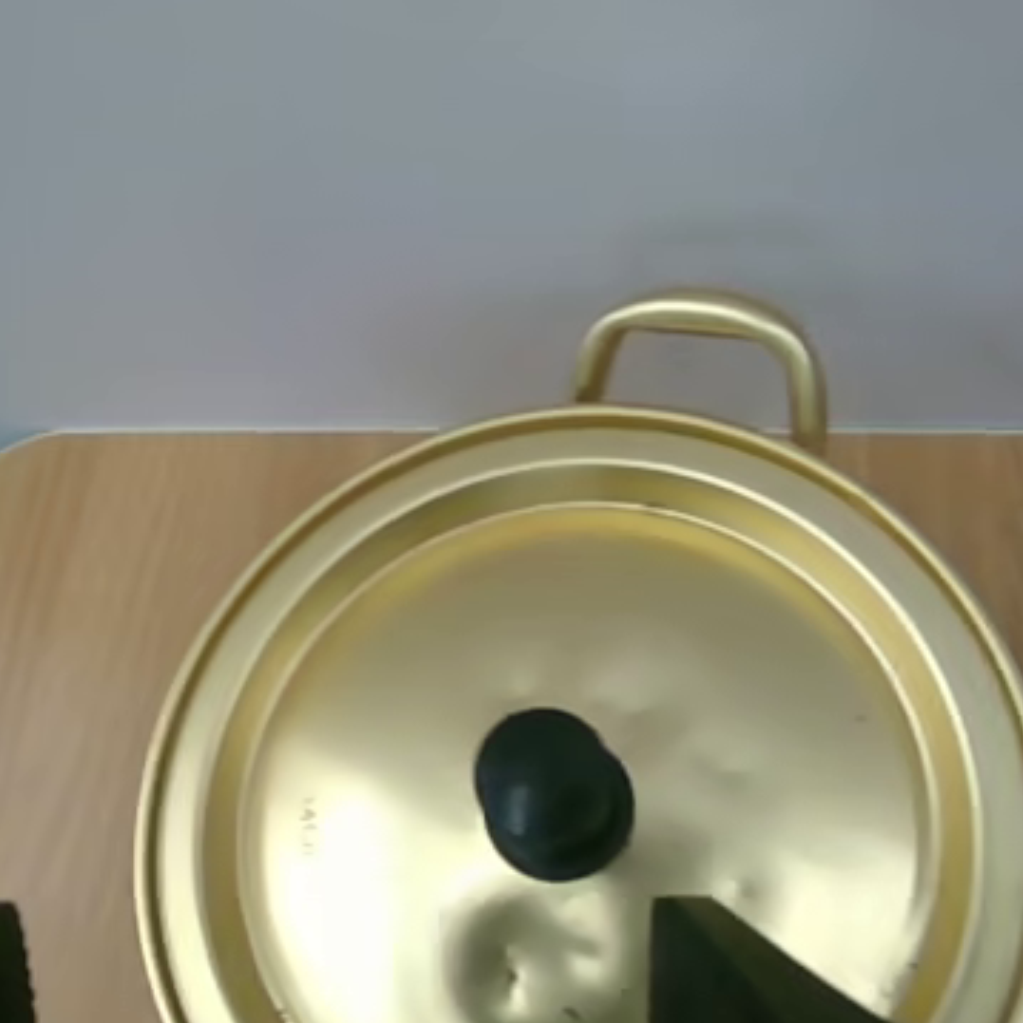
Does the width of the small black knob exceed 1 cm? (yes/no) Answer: yes
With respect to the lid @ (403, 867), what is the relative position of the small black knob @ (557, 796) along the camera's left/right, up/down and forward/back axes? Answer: 2.6 cm to the right, 1.7 cm up, 2.9 cm back
